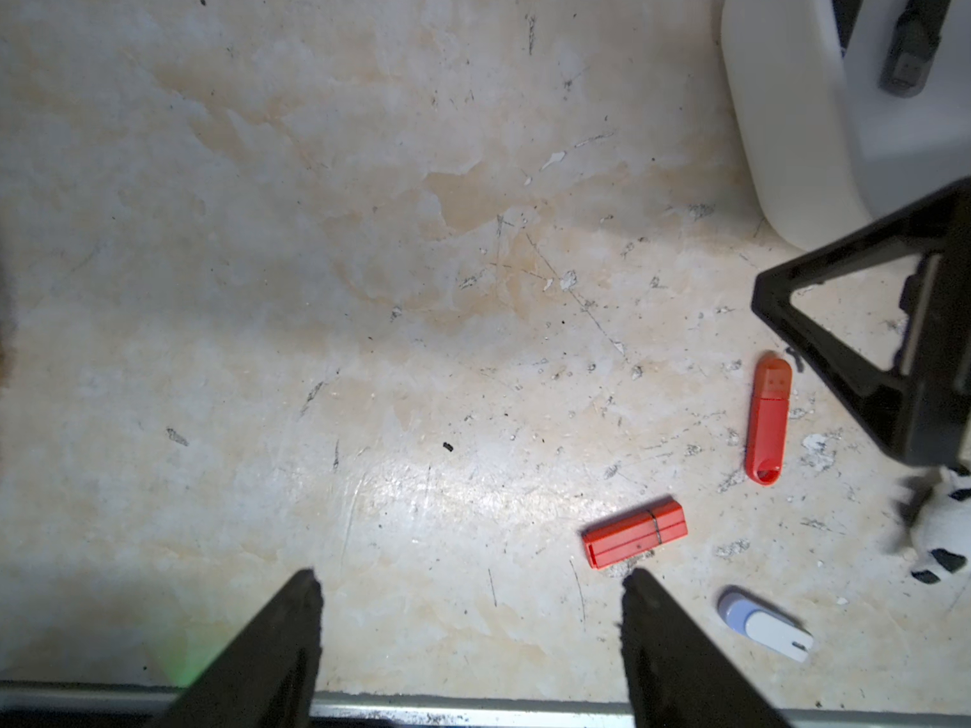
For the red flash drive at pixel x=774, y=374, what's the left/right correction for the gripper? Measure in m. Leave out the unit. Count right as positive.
0.15

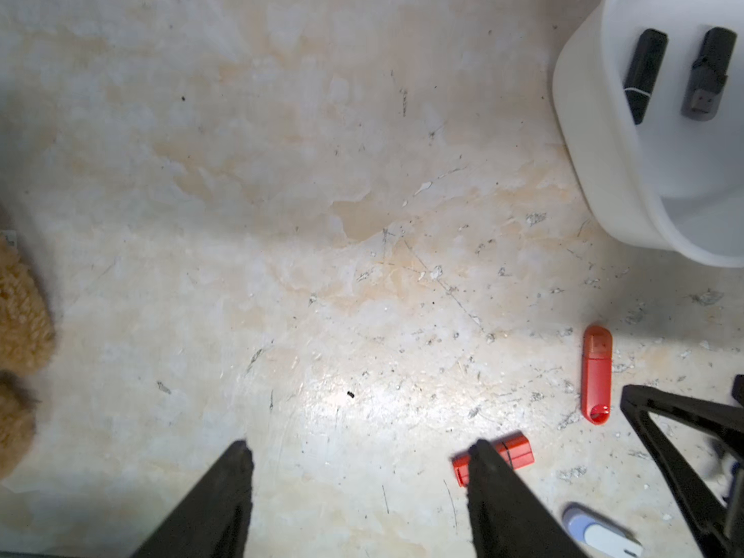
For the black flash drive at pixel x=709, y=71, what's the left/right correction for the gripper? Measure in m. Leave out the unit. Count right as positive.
0.22

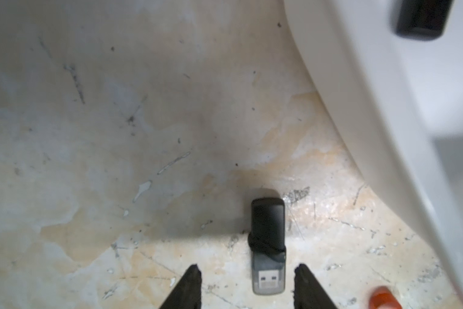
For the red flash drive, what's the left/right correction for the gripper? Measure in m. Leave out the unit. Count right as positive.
0.08

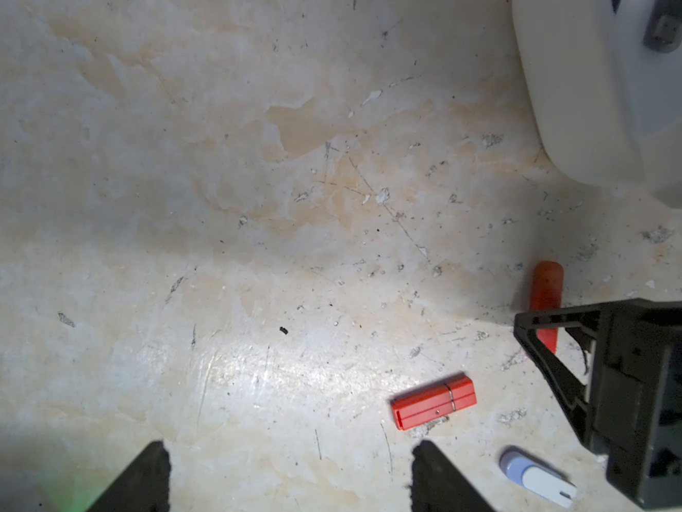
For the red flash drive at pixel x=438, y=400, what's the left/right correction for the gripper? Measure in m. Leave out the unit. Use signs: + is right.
0.09

